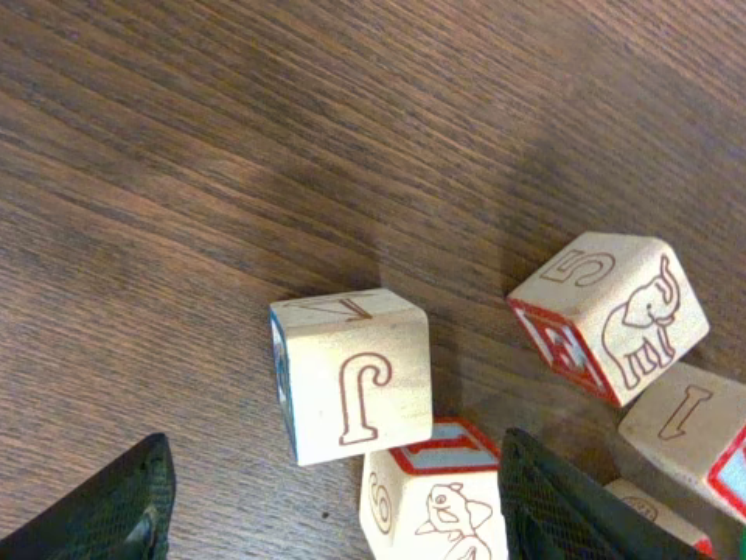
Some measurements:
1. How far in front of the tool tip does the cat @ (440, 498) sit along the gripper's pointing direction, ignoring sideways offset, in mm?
Close to 18 millimetres.
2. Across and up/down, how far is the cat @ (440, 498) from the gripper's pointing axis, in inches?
Move the gripper 1.0 inches to the right and 1.2 inches down.
